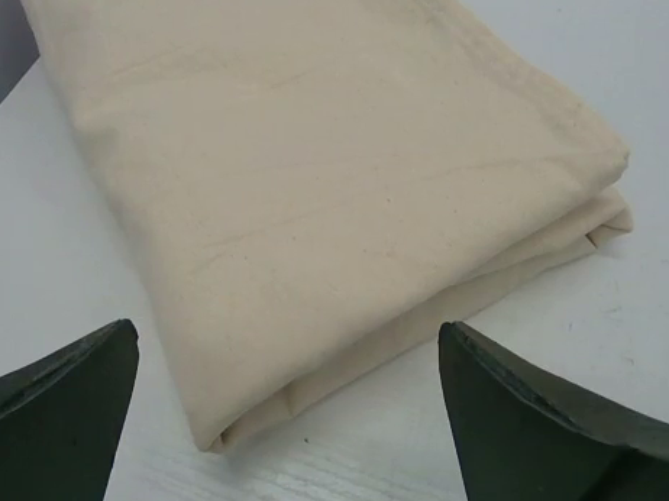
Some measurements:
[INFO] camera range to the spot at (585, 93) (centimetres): 33
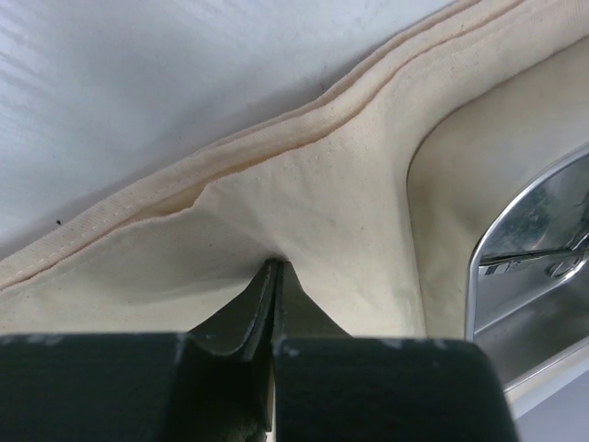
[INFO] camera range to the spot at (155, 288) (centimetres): 13
